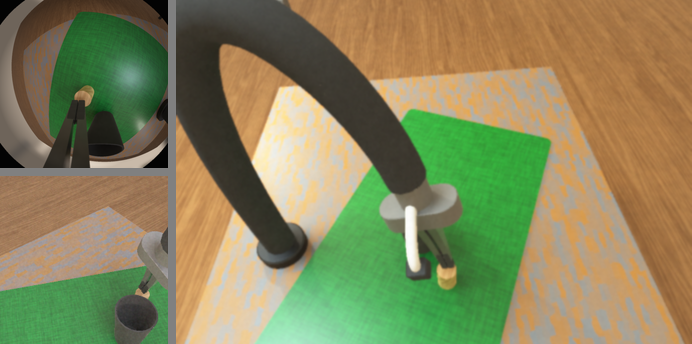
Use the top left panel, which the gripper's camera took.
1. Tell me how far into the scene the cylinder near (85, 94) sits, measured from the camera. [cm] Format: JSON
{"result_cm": 11.1}
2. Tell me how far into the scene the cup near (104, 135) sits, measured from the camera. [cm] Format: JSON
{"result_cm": 7.1}
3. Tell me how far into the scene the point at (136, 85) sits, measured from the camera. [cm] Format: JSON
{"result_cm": 11.9}
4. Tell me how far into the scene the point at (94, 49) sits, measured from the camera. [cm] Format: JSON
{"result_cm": 13.1}
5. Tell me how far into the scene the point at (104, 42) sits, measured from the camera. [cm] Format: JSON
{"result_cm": 12.1}
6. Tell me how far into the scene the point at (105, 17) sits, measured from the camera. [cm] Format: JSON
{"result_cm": 10.0}
